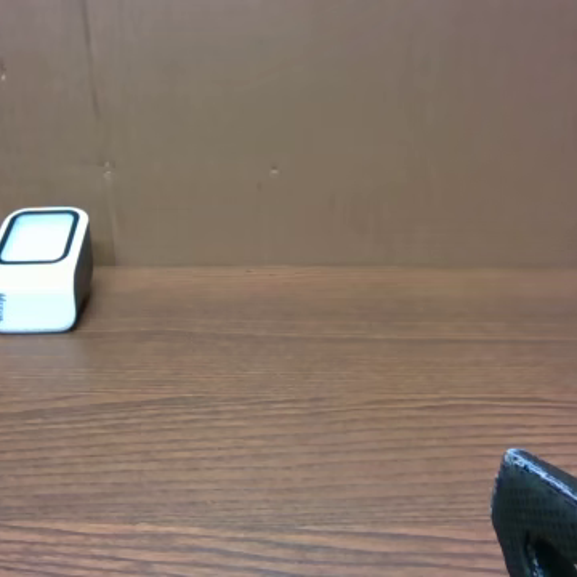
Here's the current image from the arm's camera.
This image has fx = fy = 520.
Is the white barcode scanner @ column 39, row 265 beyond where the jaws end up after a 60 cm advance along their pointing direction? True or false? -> False
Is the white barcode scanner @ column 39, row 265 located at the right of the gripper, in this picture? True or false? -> False
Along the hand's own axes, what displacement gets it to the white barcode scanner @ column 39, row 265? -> 19.3 cm left, 11.6 cm down and 38.5 cm forward
